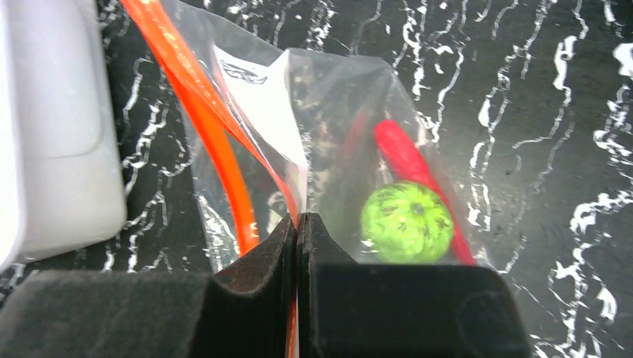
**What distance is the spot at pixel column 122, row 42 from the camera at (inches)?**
The distance from the camera to the spot at pixel column 122, row 42 is 16.4 in.

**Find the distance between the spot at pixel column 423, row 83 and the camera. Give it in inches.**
From where the picture was taken, the spot at pixel column 423, row 83 is about 12.8 in away.

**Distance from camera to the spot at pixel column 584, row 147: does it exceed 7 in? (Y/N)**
Y.

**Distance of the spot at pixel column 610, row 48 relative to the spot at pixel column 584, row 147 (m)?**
The real-world distance between the spot at pixel column 584, row 147 and the spot at pixel column 610, row 48 is approximately 0.094 m.

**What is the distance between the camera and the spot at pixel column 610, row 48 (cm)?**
The estimated depth of the spot at pixel column 610, row 48 from the camera is 29.2 cm.

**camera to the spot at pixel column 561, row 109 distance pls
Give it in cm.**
The spot at pixel column 561, row 109 sits 29.6 cm from the camera.

